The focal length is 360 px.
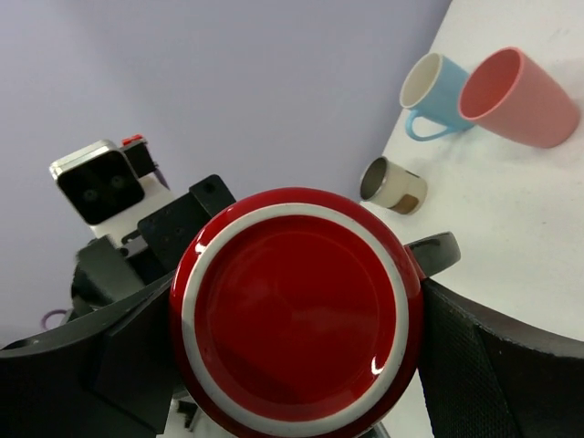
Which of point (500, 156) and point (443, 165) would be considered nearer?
point (500, 156)

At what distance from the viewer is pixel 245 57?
0.683 meters

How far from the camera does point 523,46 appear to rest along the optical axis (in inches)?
19.15

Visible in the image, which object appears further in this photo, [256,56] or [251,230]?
[256,56]

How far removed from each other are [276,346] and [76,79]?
709mm

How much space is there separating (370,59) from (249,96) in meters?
0.265

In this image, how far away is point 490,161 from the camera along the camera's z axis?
469mm

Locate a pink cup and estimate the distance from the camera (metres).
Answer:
(516, 96), 0.336 metres

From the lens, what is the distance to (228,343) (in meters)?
0.111

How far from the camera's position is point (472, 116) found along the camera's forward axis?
390 mm

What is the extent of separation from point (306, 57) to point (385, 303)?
70.0 cm

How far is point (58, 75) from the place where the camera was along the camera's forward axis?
2.029ft

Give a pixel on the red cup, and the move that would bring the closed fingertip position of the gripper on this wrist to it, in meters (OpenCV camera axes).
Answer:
[297,310], offset (0.001, 0.009, -0.038)

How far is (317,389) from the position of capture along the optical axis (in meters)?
0.109

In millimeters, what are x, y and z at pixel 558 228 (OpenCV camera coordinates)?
(260, 4, 356)

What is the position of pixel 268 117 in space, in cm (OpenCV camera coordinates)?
(-6.2, -21.6, 72.3)

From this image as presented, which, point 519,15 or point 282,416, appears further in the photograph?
point 519,15

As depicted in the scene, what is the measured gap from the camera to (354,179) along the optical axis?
802 millimetres

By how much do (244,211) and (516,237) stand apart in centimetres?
38.5
